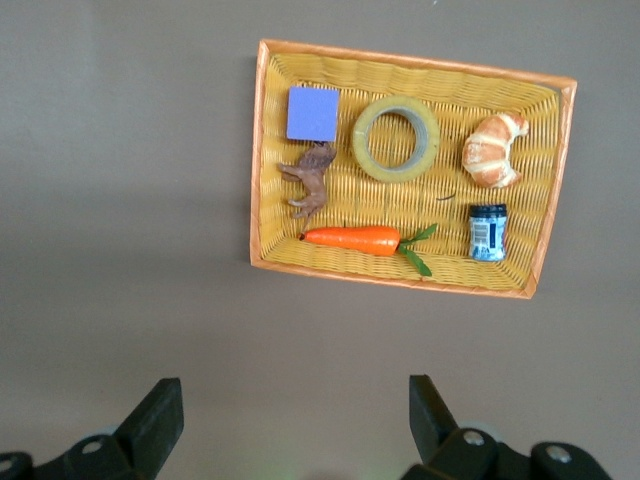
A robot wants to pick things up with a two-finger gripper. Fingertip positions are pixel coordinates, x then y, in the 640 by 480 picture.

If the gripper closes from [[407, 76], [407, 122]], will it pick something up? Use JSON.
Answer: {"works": false, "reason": "blocked"}

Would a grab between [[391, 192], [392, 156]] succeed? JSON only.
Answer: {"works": true}

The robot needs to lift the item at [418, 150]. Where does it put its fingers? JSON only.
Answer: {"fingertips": [[397, 130], [402, 86]]}

